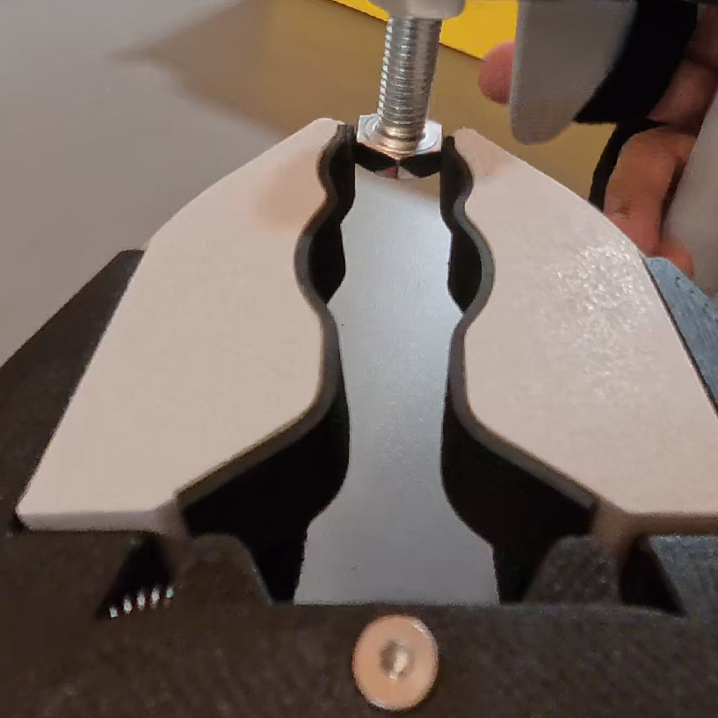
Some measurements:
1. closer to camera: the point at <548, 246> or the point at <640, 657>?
point at <640, 657>
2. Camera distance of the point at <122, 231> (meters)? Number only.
0.251
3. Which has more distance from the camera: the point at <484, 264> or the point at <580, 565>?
point at <484, 264>
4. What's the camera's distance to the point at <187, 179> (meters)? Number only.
0.275
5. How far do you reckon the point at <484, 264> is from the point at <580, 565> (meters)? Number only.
0.040
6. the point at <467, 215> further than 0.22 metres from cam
Nope.
